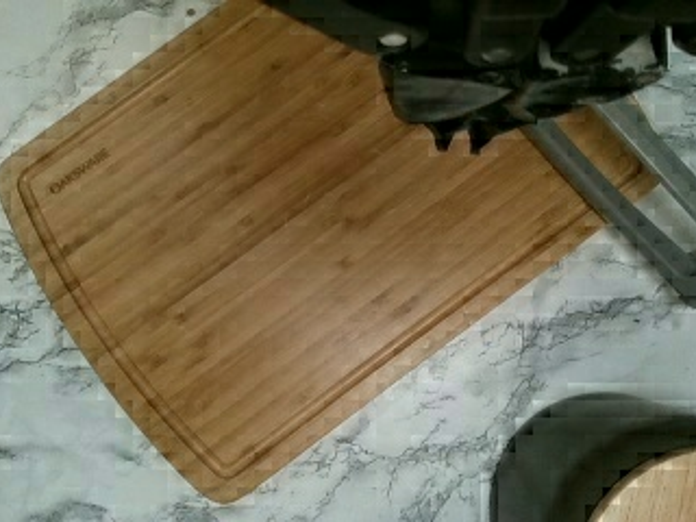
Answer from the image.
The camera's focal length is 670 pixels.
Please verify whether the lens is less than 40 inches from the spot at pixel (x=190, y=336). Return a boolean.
true
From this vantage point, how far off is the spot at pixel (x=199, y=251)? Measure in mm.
479 millimeters from the camera.
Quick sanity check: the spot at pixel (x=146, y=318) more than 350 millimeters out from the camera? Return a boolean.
true
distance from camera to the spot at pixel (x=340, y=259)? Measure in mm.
That's 476 millimeters.
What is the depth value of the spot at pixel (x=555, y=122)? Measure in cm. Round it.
Around 47 centimeters.
